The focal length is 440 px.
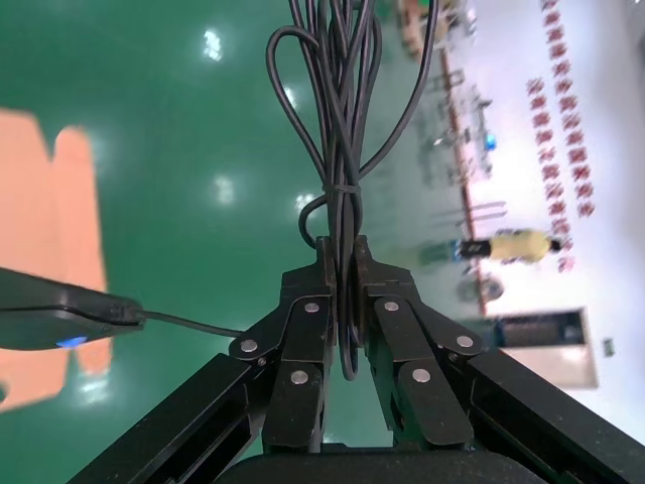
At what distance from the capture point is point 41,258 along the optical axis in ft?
1.64

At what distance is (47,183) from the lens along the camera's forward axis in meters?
0.52

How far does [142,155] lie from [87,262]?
0.20m

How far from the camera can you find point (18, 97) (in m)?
0.52

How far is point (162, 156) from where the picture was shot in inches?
27.58

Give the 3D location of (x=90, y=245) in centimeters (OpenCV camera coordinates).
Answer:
(-29.9, 0.5, 55.7)

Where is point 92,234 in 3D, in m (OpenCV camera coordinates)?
(-0.299, -0.010, 0.563)

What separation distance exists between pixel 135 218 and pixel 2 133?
19.2cm

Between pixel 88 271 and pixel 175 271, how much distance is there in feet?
0.49

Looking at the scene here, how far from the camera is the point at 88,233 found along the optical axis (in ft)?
1.83

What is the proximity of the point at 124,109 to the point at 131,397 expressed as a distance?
16.47 inches

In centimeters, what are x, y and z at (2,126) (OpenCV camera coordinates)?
(-36.1, -13.0, 48.6)

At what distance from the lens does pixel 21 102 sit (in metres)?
0.52

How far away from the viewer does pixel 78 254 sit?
541 millimetres

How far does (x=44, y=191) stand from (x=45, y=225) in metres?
0.04

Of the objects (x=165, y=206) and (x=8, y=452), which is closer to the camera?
(x=8, y=452)

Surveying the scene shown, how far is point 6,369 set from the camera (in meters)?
0.46

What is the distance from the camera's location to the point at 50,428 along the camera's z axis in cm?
49.5

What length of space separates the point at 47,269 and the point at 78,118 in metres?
0.21

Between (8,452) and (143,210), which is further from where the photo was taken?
(143,210)
